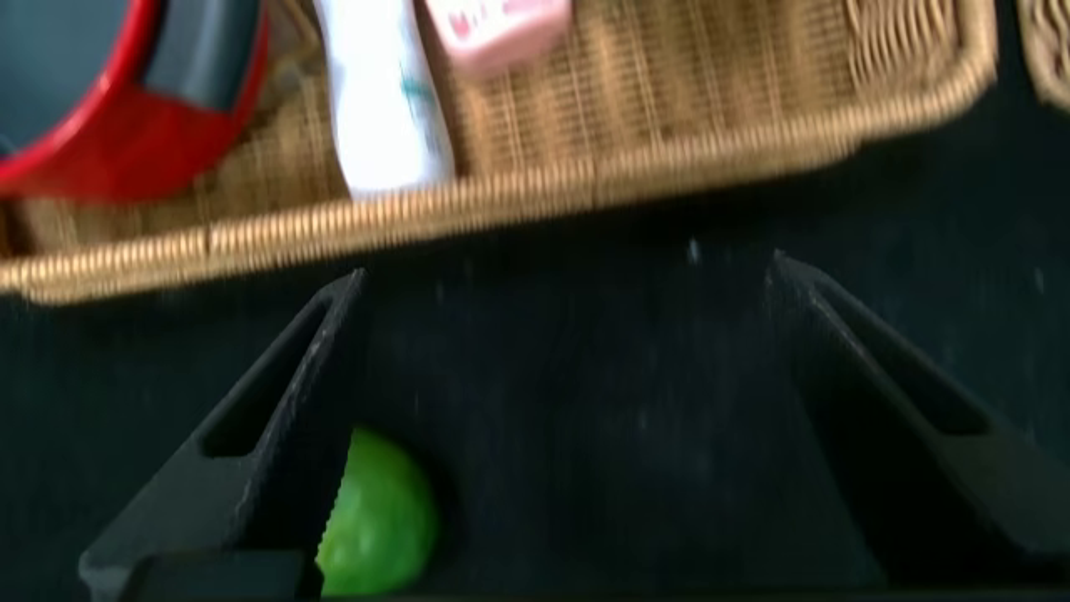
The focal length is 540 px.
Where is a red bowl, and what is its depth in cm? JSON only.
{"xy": [139, 139], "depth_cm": 16.9}
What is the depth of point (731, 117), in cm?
24.1
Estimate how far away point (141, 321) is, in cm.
24.7
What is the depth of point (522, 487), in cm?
24.7
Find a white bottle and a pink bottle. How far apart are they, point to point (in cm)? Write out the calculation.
White bottle: pixel (392, 136), depth ≈ 19.8 cm
Pink bottle: pixel (495, 32), depth ≈ 20.6 cm
Gap across the image ≈ 5.6 cm
Depth gap = 20.6 - 19.8 = 0.8 cm
Total distance = sqrt(gap across the image^2 + depth gap^2) = sqrt(5.6^2 + 0.8^2) = 5.7 cm
